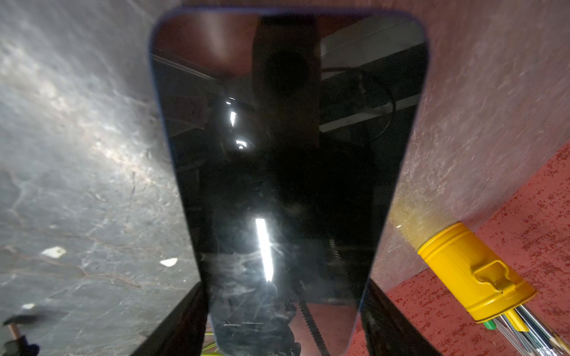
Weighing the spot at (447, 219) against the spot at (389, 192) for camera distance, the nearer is the spot at (389, 192).
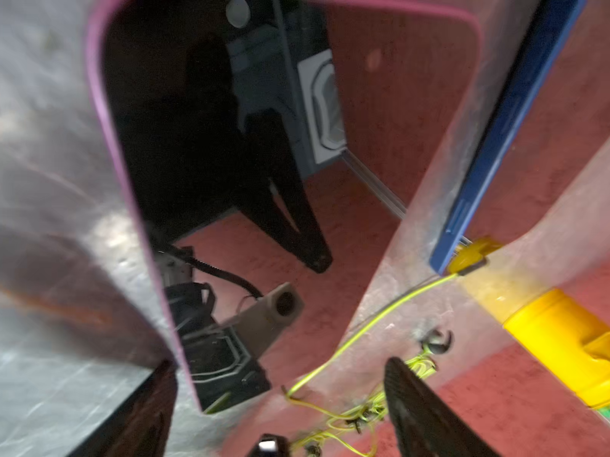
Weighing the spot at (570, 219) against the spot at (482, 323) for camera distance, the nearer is the spot at (570, 219).
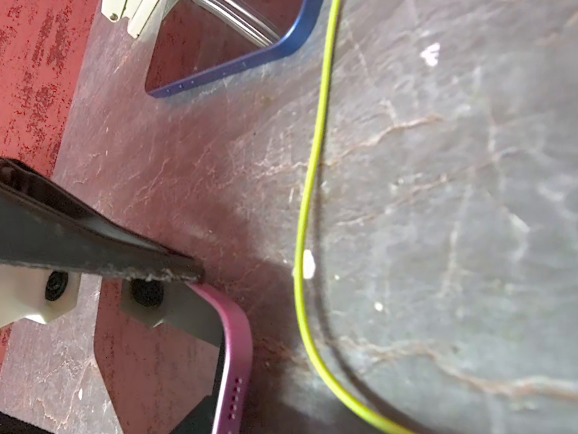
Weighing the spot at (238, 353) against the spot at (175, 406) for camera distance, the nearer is the spot at (238, 353).
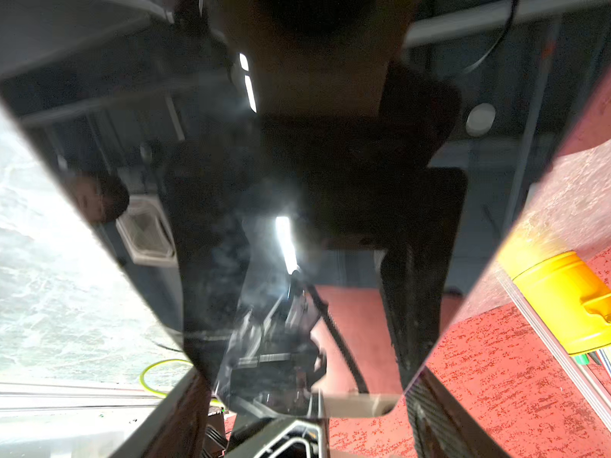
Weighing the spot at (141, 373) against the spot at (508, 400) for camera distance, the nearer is the spot at (141, 373).
